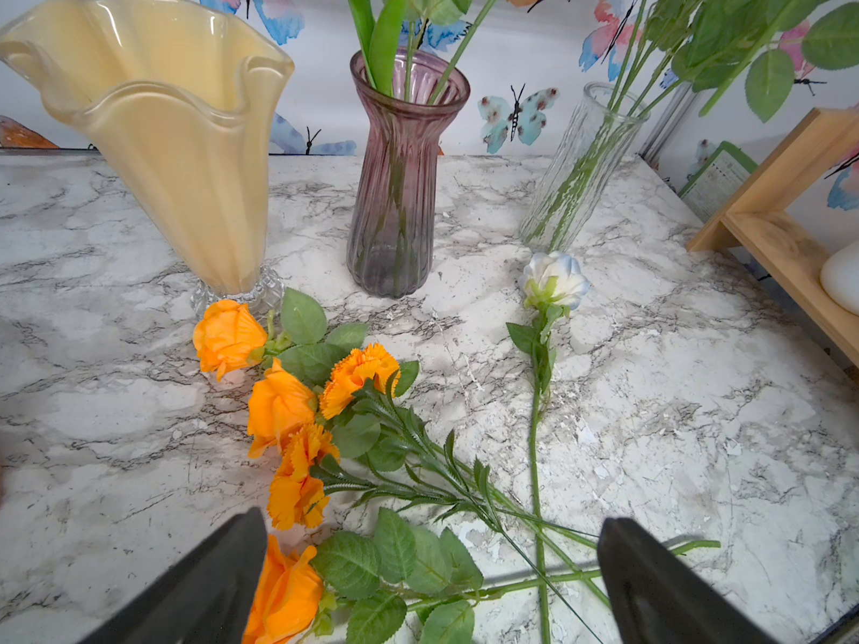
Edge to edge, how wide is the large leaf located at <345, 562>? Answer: approx. 50 mm
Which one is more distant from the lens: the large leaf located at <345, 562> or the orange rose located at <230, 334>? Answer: the orange rose
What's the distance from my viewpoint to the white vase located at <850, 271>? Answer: approx. 462 mm
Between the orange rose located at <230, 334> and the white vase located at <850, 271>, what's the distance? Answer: approx. 733 mm
